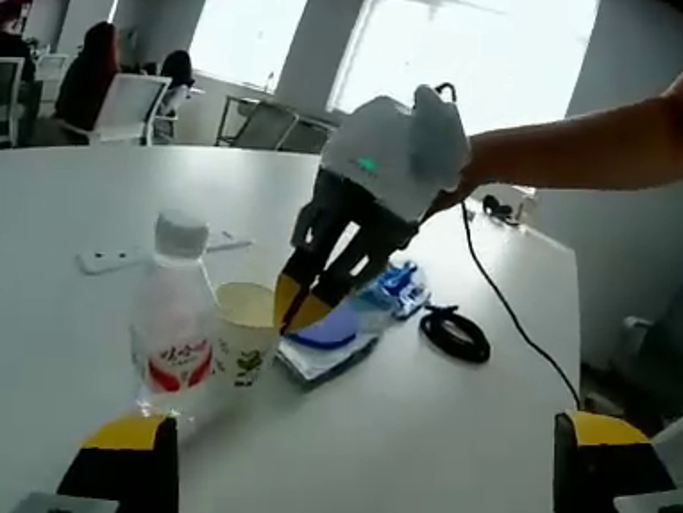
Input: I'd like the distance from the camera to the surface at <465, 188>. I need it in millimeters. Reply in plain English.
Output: The distance from the camera to the surface at <465, 188> is 291 mm.
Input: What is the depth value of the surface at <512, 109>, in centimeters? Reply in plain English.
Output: The surface at <512, 109> sits 220.0 cm from the camera.
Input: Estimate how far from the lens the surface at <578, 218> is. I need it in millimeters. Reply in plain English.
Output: Looking through the camera, the surface at <578, 218> is about 2028 mm away.
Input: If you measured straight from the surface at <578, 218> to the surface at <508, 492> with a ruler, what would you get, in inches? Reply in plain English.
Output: The estimated distance from the surface at <508, 492> to the surface at <578, 218> is 88.4 in.
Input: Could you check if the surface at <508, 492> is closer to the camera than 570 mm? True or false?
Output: True
